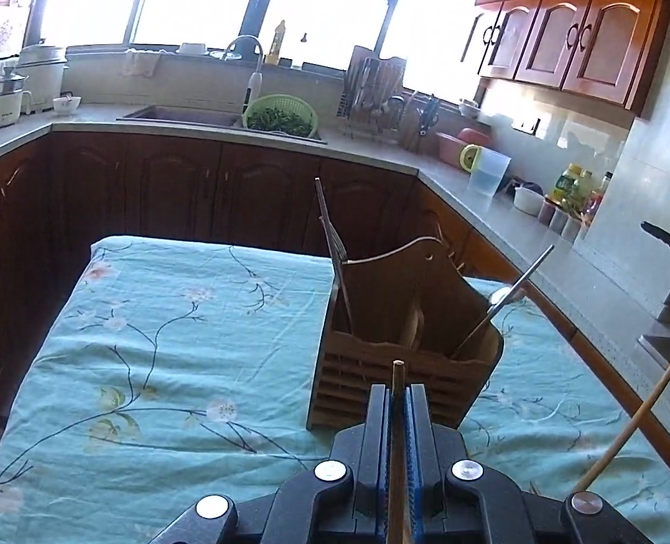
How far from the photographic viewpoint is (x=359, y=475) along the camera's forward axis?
0.074m

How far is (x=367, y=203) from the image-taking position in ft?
4.555

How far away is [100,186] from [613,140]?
1.809 meters

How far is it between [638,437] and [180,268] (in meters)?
0.685

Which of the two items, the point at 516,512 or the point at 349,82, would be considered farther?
the point at 349,82

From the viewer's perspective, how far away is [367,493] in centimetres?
6.9

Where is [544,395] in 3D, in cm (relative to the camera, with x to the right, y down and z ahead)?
(26.8, 15.9, 43.6)

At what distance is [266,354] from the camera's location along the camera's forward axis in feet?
1.367

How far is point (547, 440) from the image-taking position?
1.193ft

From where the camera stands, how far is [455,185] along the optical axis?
1.258 m

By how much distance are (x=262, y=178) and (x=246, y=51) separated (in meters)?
0.698

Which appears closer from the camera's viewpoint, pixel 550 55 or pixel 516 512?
pixel 516 512

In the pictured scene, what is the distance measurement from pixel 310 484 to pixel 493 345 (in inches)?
10.83

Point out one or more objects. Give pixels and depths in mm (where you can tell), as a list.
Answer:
- dark chopstick (393, 526)
- floral tablecloth (174, 340): 402 mm
- metal spoon (507, 299)

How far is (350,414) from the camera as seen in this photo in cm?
32.9

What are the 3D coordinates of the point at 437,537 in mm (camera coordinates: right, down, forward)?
(18, 50, 59)

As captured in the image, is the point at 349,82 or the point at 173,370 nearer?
the point at 173,370

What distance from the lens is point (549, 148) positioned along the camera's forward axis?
1.443 metres
